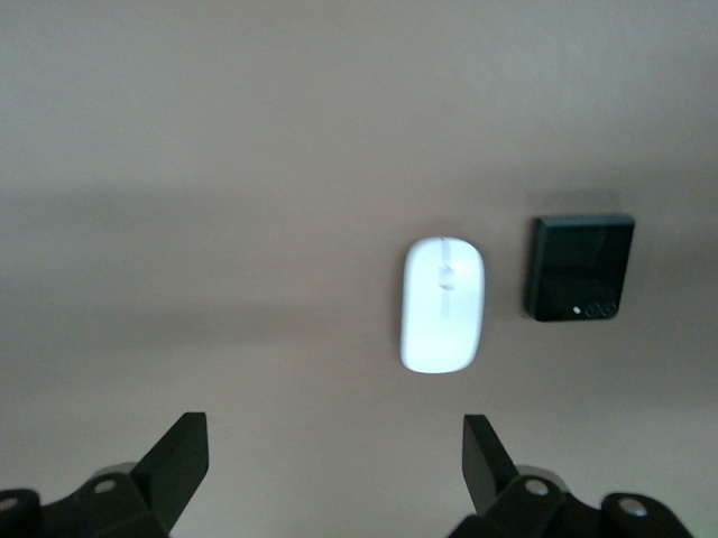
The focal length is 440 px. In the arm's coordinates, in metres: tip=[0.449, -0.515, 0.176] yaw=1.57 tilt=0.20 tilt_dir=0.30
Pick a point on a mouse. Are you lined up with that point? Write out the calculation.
Mouse: pixel (444, 305)
Where the gripper would land: (334, 288)
Offset right in the picture ≈ 0.082 m
Offset up in the picture ≈ -0.010 m
Picture right, in the arm's axes = (cos(yaw), sin(yaw)) = (cos(1.57), sin(1.57)) = (0.001, 1.000)
Picture up, in the arm's axes = (-sin(yaw), cos(yaw)) = (-1.000, 0.001)
Move = offset right × picture right + offset up × picture up = 0.082 × (0.001, 1.000) + (-0.010) × (-1.000, 0.001) = (0.010, 0.082) m
Target = tip + move = (0.449, -0.515) + (0.010, 0.082) = (0.459, -0.433) m
Length of the move = √(0.010² + 0.082²) = 0.083 m
Lined up (within 0.02 m)? 0.083 ≥ 0.02, so no
